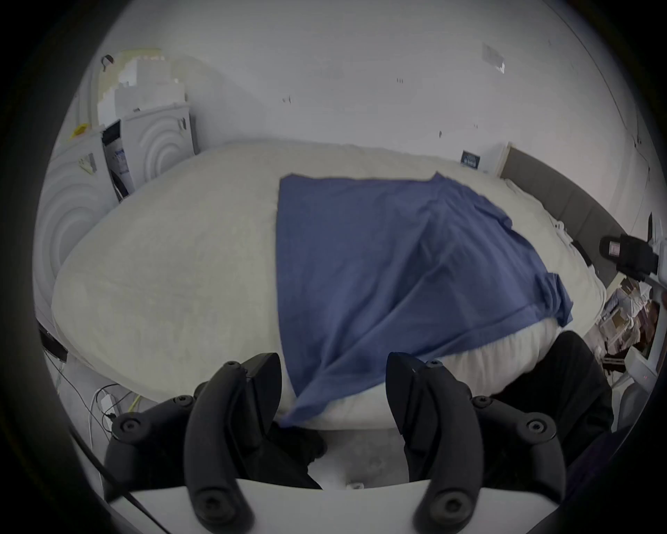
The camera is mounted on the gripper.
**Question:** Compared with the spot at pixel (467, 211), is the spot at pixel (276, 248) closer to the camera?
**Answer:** yes

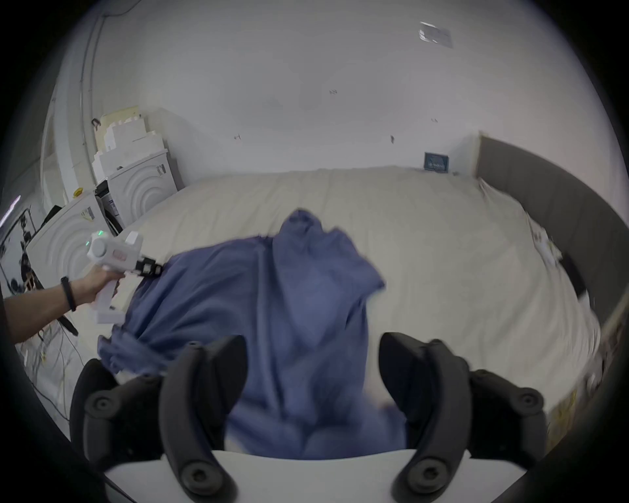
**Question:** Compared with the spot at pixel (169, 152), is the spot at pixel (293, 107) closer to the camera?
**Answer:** yes

